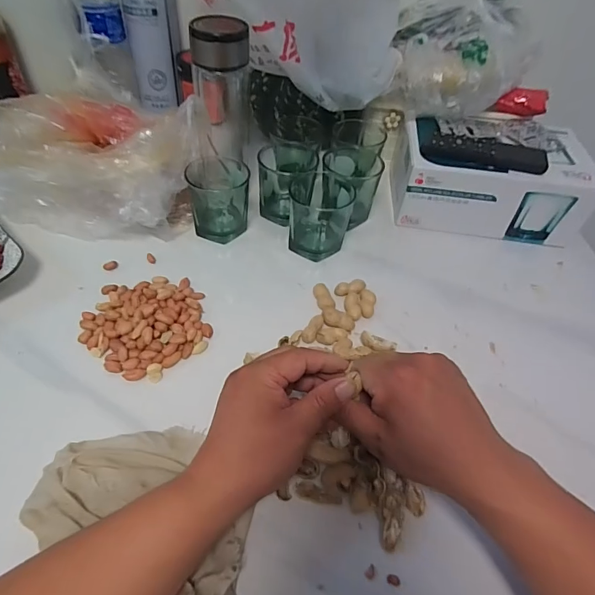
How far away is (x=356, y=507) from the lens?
0.31 meters

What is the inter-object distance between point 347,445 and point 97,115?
0.53m

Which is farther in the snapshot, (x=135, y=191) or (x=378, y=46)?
(x=378, y=46)

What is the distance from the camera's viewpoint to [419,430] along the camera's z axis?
0.870 ft

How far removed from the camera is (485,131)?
0.57 m

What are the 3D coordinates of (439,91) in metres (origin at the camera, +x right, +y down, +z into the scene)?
(0.180, -0.262, 0.562)

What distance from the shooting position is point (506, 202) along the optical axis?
1.761 ft

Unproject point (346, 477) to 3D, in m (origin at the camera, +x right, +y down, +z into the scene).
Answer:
(0.039, 0.145, 0.320)

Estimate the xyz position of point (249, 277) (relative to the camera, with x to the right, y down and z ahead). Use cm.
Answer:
(-6.6, -2.5, 55.0)

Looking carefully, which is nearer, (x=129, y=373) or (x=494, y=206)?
(x=129, y=373)

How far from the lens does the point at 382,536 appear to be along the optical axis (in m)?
0.30

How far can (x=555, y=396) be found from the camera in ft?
1.35

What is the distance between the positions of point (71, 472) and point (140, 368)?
11.2 cm

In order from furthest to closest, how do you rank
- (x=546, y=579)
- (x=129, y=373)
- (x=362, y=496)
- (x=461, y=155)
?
(x=461, y=155) > (x=129, y=373) > (x=362, y=496) > (x=546, y=579)

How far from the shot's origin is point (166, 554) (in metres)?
0.21

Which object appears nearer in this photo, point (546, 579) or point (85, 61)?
point (546, 579)

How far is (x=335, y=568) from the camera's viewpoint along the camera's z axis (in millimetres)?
292

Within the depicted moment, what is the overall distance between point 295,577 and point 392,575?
71mm

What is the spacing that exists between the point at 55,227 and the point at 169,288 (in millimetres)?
188

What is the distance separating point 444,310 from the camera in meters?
0.47

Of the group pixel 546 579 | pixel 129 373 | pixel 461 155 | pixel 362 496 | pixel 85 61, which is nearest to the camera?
pixel 546 579

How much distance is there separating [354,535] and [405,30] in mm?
634

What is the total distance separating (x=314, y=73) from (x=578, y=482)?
1.735 feet
